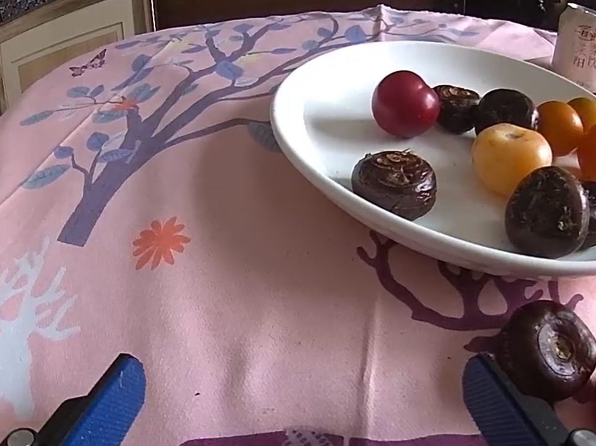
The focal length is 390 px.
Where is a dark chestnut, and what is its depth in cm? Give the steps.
Position in the image: (394, 180)
Opposite edges: (358, 162), (435, 198)
Apparent size = √((435 − 358)² + (198 − 162)²) = 85 px
Actual size ≈ 3.8 cm
Distance from the camera = focal length × actual size ÷ apparent size = 390 × 3.8 ÷ 85 = 17.4 cm
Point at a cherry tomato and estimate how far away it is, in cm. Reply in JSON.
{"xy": [405, 106], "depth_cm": 20.7}
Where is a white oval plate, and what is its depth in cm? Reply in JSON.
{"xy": [324, 125], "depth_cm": 23.5}
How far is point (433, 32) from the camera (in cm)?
40.1
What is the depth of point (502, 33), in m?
0.419
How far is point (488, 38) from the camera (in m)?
0.402
